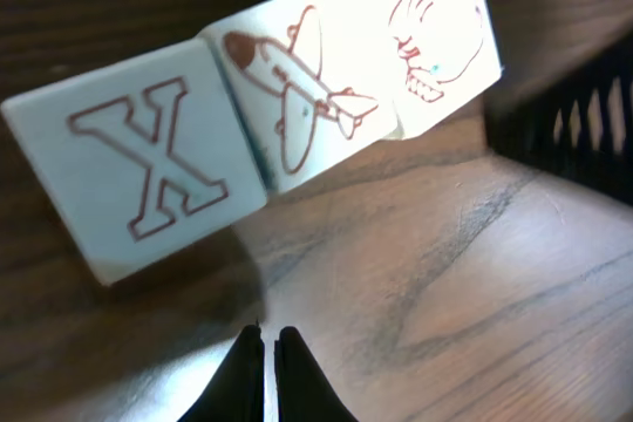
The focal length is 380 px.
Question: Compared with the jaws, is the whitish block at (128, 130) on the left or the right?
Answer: From what I can see, left.

